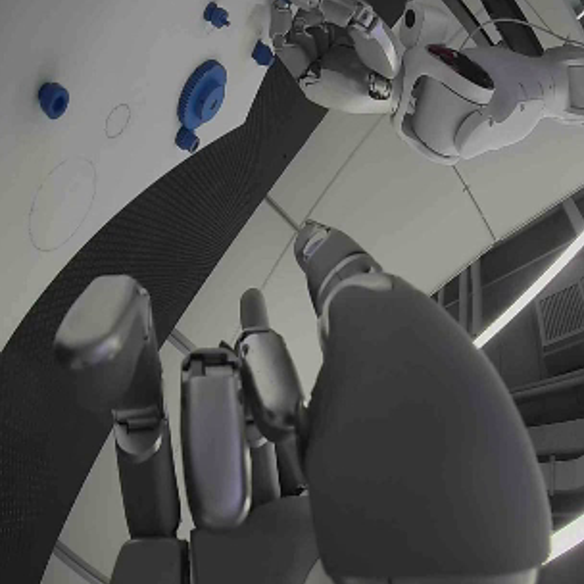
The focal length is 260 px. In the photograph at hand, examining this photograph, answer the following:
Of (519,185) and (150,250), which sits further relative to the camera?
(519,185)

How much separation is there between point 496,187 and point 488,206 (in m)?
0.113

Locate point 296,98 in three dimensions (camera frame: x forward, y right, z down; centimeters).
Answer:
(61.7, 0.4, -39.9)

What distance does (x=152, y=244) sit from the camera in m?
0.377

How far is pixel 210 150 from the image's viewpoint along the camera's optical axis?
380mm

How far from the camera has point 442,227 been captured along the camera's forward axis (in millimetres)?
1464

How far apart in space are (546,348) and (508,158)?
5.330ft

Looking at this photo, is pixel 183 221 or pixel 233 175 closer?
pixel 183 221

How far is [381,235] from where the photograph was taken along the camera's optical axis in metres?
1.599

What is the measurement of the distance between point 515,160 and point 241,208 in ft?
5.258

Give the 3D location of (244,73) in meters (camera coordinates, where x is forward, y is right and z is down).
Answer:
(0.297, -0.064, -0.225)

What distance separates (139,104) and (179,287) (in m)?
0.542

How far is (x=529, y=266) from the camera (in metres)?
2.517

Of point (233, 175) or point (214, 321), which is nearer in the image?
point (233, 175)

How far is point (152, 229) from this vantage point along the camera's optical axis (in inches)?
13.74

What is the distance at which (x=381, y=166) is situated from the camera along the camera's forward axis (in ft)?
4.867

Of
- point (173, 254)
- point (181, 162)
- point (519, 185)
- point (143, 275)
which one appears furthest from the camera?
point (519, 185)

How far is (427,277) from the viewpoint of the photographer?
1.585m

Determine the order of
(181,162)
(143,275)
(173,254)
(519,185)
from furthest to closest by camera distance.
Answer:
(519,185) → (173,254) → (143,275) → (181,162)

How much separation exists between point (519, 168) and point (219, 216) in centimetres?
170.3

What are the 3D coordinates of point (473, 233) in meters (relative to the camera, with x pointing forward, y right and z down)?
(1.408, 1.138, -0.342)

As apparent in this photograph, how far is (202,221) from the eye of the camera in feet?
1.838

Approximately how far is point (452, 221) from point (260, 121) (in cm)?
141.6
